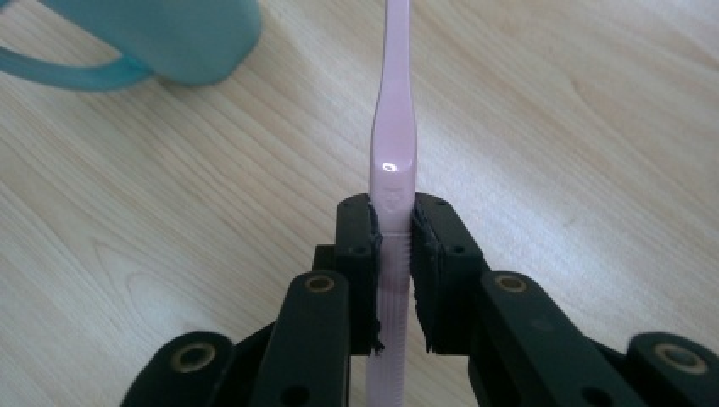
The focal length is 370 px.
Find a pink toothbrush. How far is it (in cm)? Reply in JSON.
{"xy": [394, 143], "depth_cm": 9.6}
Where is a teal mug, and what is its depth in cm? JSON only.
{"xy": [172, 38], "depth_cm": 16.2}
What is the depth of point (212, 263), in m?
0.200
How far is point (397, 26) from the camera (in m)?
0.110
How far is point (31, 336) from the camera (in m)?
0.202
